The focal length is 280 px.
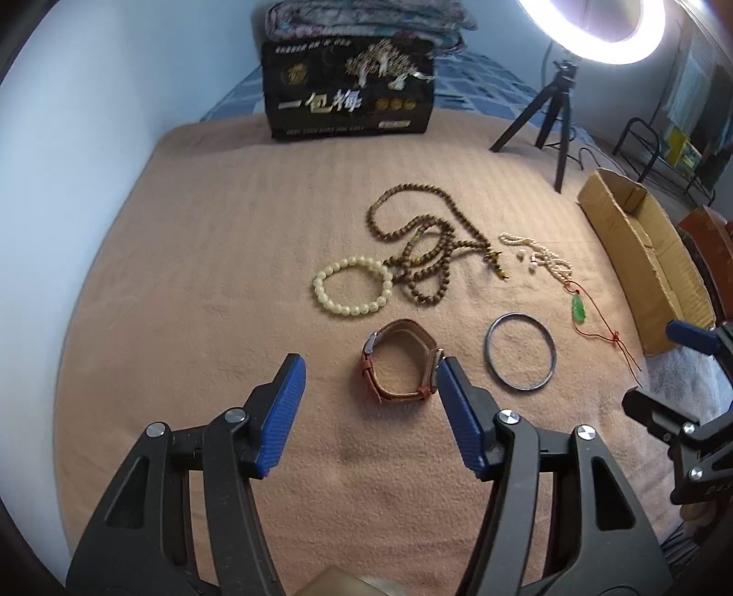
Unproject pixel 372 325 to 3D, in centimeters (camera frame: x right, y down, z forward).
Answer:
(0.3, 2.8, 21.8)

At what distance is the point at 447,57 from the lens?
2.570ft

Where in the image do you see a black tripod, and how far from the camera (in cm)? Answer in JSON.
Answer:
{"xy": [565, 126], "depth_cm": 28.2}

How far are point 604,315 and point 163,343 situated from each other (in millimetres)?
436

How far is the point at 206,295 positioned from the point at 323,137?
10.86 inches

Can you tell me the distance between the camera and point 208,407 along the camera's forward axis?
0.579ft

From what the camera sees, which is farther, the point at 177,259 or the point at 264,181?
the point at 264,181

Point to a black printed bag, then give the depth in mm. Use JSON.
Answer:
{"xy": [348, 92], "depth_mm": 314}

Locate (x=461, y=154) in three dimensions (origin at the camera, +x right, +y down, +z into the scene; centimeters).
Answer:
(13.4, -19.4, 35.6)

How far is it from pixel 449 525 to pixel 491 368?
12.6 centimetres

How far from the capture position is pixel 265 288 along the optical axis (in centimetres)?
23.2

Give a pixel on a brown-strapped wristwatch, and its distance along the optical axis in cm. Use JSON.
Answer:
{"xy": [401, 360], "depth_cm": 20.3}

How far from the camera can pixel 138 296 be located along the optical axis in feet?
0.721

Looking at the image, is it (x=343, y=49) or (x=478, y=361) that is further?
(x=343, y=49)

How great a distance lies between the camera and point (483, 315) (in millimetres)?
223

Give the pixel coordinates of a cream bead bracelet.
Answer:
[353, 287]

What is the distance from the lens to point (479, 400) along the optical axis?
0.081m

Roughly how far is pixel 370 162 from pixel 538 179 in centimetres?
25.4

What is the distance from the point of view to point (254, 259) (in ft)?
0.811

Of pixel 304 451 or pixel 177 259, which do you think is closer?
pixel 304 451

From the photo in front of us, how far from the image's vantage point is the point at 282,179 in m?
0.310

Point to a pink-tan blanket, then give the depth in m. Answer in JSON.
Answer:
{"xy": [193, 284], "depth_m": 0.230}
